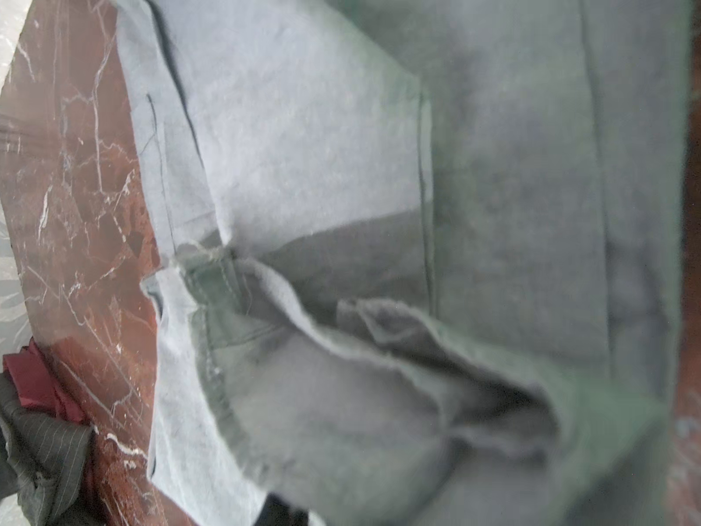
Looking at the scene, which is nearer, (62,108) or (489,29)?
(489,29)

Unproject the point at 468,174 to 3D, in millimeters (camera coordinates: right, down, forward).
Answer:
(36, -26, 99)

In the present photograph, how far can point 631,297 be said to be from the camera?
0.292ft

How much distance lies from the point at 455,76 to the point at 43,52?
0.43 metres

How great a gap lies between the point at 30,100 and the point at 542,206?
524mm

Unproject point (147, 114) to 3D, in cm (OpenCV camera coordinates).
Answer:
(-13.1, -9.0, 17.6)

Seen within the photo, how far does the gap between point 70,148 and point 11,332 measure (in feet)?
1.59

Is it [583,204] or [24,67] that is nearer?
[583,204]

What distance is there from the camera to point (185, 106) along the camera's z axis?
5.83 inches

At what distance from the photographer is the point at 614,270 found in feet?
0.29

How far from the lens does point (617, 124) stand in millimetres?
87

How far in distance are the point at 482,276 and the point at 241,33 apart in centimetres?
12.0

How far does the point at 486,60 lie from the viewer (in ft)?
0.31

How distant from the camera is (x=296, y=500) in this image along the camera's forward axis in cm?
6.5

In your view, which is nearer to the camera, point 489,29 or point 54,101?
point 489,29

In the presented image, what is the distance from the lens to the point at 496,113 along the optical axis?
3.77 inches

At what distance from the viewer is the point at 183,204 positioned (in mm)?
167

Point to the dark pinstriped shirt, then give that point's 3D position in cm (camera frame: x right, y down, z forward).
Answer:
(39, 437), at (-41.2, 21.7, 33.9)

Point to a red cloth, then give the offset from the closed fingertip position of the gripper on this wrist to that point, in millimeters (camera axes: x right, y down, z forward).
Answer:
(35, 382), offset (-454, 116, 287)
